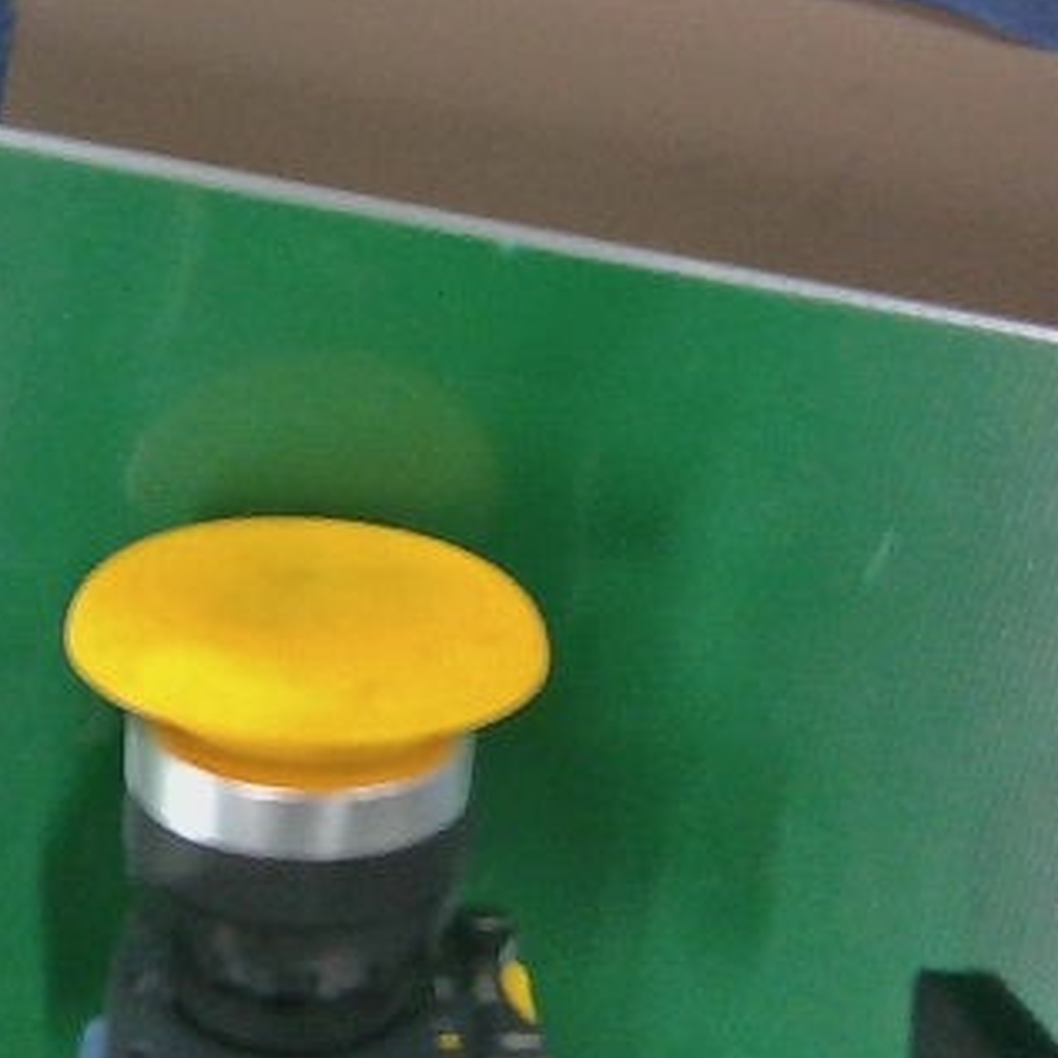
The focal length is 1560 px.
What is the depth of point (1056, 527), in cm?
14.6
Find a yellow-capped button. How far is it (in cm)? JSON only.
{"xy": [323, 654], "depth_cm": 12.7}
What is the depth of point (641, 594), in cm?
14.7
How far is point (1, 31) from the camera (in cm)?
20.4
